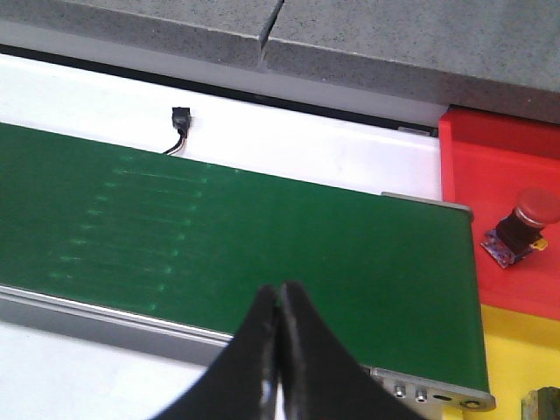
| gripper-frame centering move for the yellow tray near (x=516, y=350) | right by 19 centimeters / down by 17 centimeters |
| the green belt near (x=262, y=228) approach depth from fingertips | 21 centimeters |
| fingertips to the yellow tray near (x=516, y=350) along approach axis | 20 centimeters |
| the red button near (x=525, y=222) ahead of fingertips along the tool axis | 24 centimeters |
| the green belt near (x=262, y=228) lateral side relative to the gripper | left |
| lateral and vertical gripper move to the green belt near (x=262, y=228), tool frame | left by 2 centimeters / down by 7 centimeters |
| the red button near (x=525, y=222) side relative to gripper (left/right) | right |
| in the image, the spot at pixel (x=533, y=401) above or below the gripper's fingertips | below |
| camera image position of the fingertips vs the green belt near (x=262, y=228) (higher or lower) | lower |
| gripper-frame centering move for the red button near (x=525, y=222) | right by 21 centimeters / down by 8 centimeters |
